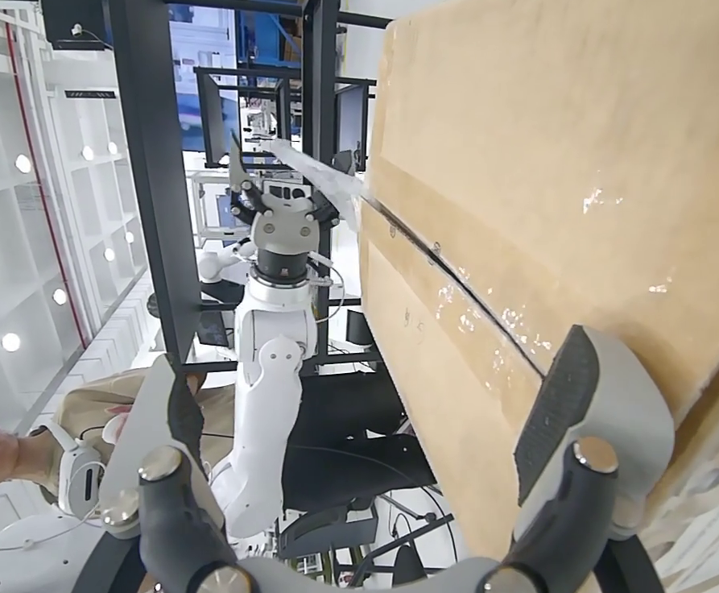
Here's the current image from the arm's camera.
1. which one closer to camera, the box located at [607, 131] or pixel [156, 193]? Reply in plain English.
The box located at [607, 131] is closer.
2. depth of pixel [495, 299]
Reply in plain English.
Maybe 15.4 cm.
3. Is it more than 20 cm from the camera to pixel [510, 306]?
no
4. Next: pixel [578, 405] or pixel [409, 199], which is closer to the camera? Reply in plain English.
That's pixel [578, 405].
5. What depth does the camera see pixel [638, 438] at? Reply in plain English.
About 7.1 cm from the camera.
6. How much distance separates the camera from pixel [504, 460]? Reply in plain English.
I'd say 15.4 cm.
7. Can you estimate how far the box located at [607, 131] is from pixel [504, 460]? Reply in plain English.
That's roughly 12.6 cm.
